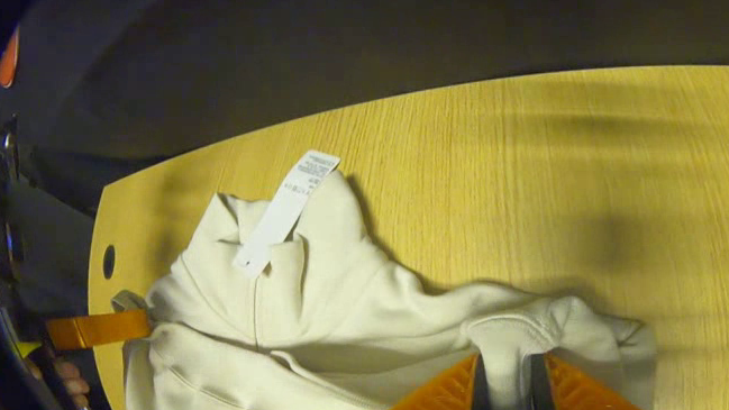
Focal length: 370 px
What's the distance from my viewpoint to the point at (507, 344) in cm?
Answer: 14.0
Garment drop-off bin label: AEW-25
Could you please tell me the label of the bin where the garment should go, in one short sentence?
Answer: The garment should go in the bin labelled AEW-25.
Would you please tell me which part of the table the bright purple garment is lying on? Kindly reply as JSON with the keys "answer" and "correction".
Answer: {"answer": "the lower part of the table as seen in the picture", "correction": "the garment is cream or off-white, not bright purple"}
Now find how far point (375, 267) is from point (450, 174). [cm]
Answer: 8.3
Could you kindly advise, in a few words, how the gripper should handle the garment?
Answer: Grip the fabric gently, without snagging
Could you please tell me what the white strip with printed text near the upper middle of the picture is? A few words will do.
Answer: A paper clothing tag
